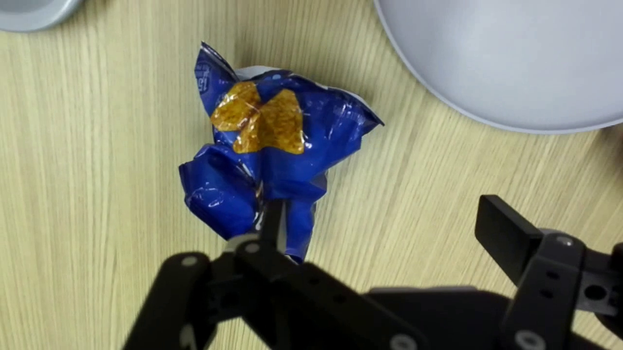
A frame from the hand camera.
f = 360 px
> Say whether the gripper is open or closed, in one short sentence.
The gripper is open.
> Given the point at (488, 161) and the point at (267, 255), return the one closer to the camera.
point at (267, 255)
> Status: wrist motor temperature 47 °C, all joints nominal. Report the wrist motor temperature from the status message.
47 °C
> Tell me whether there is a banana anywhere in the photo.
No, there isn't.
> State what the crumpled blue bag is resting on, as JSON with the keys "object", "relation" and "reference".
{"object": "crumpled blue bag", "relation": "on", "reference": "light wood-grain surface"}
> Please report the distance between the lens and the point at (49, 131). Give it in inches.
10.6
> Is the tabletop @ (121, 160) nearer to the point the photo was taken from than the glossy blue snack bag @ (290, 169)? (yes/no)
No.
